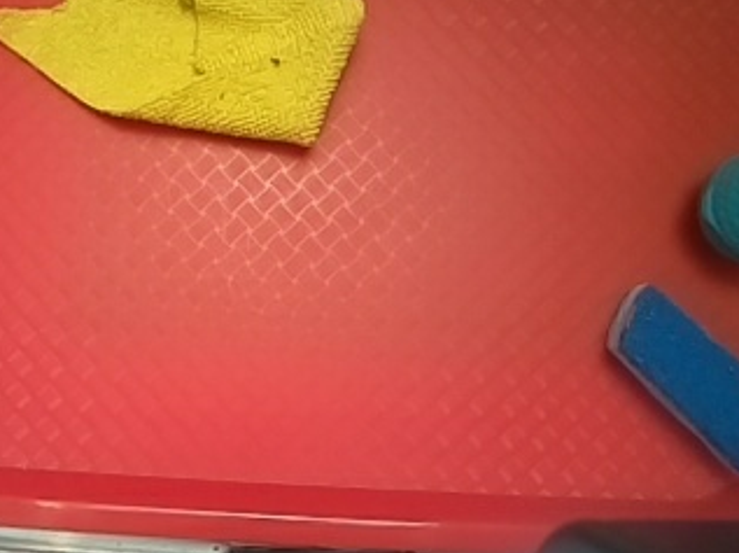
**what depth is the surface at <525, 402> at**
11.5 inches

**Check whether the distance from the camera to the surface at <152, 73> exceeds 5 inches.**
yes

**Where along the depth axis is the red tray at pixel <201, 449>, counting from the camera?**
10.6 inches

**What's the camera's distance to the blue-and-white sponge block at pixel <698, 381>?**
11.3 inches

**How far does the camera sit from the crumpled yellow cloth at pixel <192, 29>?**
11.1 inches

